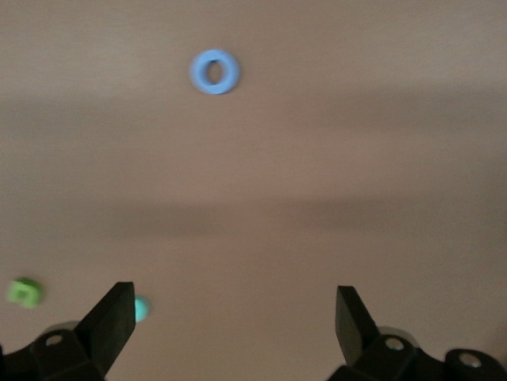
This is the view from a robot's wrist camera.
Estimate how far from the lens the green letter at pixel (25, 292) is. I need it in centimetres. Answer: about 31.7 centimeters
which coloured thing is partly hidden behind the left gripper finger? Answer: the small turquoise thing
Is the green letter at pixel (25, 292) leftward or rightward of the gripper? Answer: left
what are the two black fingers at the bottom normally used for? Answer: gripping and picking things up
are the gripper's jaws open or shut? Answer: open
